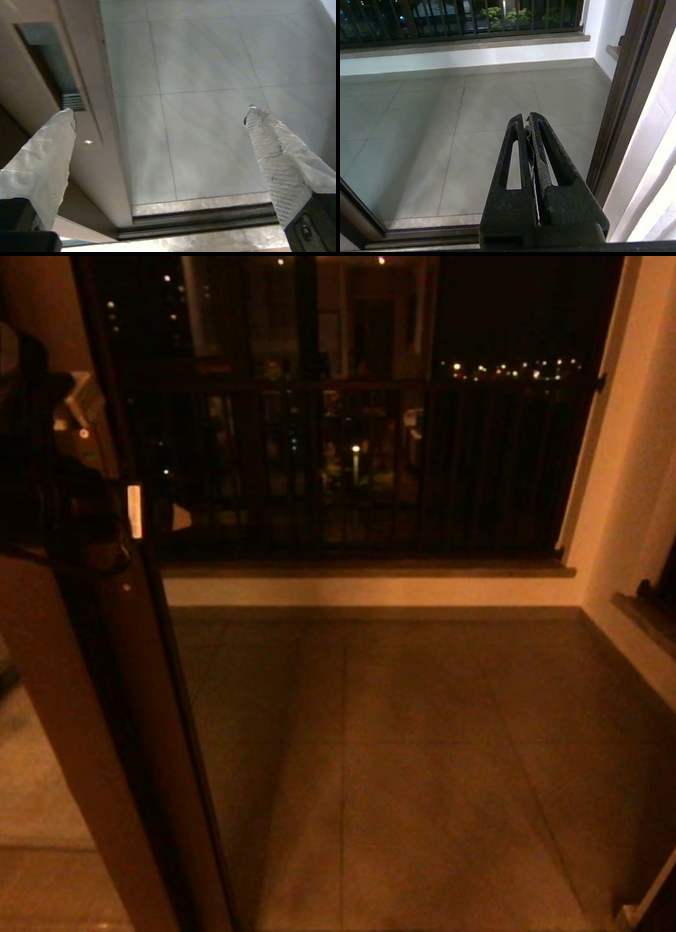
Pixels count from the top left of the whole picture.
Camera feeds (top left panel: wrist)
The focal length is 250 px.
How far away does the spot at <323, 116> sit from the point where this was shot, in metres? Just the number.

1.414

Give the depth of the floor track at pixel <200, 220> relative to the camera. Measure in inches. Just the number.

43.7

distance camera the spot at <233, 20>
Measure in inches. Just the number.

63.5

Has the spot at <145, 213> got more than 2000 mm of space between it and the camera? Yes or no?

No.

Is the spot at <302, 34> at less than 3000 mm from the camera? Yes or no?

Yes.

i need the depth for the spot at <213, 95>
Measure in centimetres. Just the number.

137.9

